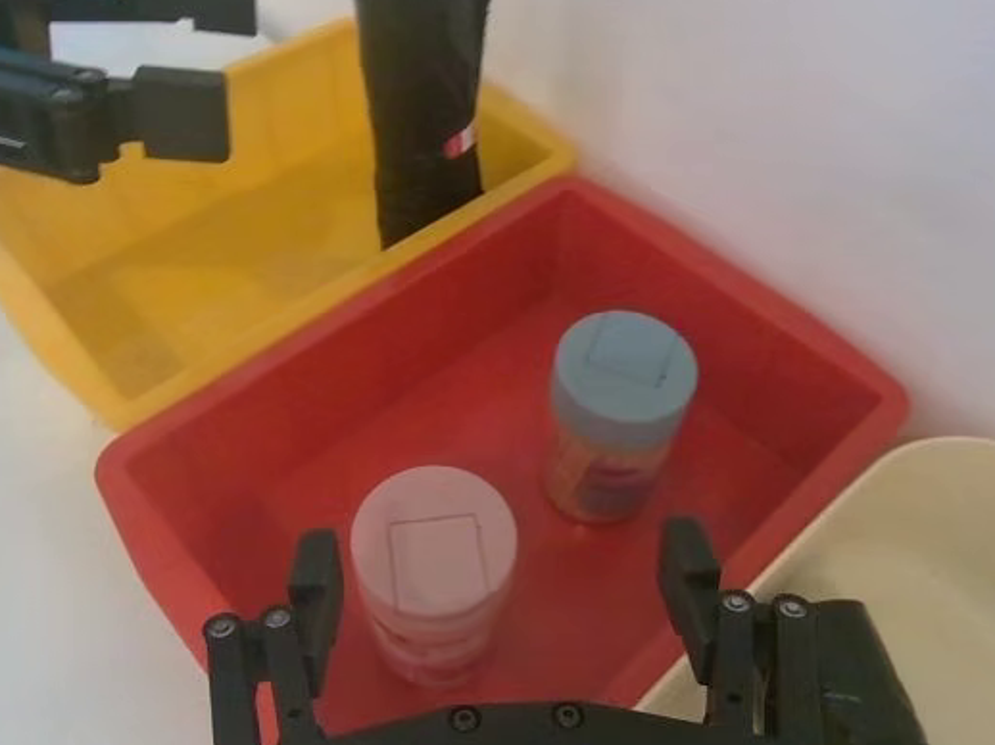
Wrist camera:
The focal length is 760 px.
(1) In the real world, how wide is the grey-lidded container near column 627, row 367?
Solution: Approx. 4.4 centimetres.
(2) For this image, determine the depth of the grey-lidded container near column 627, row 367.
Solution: Approx. 26.0 centimetres.
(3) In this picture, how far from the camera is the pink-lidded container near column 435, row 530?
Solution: Approx. 22.4 centimetres.
